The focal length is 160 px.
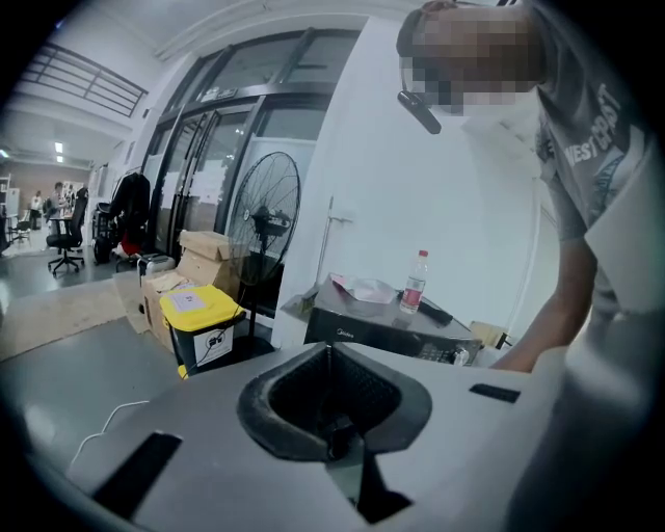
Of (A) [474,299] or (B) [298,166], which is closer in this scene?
(A) [474,299]

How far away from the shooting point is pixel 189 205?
1.527m

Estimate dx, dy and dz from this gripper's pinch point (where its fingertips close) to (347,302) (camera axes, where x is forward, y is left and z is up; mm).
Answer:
(382, -45, -63)

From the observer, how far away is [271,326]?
61.88 inches

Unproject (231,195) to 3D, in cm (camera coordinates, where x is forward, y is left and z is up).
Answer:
(142.7, 105.3, 74.8)

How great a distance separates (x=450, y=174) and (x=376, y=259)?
91.4 centimetres

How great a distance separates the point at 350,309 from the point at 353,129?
1.298 m

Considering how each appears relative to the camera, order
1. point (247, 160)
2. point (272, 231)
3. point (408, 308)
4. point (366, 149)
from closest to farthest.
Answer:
point (408, 308) < point (272, 231) < point (366, 149) < point (247, 160)

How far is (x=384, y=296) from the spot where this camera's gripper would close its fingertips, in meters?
0.495

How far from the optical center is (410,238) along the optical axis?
41.66 inches

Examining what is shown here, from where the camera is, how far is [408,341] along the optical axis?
1.266ft

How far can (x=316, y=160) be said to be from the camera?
1037mm

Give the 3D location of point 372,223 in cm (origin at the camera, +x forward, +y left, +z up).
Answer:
(107.4, -29.5, 30.1)

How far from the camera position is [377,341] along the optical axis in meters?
0.397

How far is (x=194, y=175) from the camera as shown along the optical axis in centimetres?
146.9

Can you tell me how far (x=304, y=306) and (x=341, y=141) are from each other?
1.217m

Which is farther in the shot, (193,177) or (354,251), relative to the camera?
(193,177)

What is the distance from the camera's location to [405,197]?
1.021 meters

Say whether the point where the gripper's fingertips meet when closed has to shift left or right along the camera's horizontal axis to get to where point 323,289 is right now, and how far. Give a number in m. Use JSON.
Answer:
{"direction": "left", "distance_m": 0.034}

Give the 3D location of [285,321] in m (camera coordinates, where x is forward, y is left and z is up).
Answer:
(1.184, 0.360, -0.438)

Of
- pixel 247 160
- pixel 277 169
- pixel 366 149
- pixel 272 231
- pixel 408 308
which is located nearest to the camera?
pixel 408 308

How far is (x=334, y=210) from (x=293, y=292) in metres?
0.675

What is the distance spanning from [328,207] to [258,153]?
117.1 cm

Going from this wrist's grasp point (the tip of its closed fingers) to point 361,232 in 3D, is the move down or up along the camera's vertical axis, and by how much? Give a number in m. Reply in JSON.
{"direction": "up", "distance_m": 0.295}

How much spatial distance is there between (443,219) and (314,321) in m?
1.178

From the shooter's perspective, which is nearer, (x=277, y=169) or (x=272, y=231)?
(x=272, y=231)

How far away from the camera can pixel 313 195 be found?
3.523ft
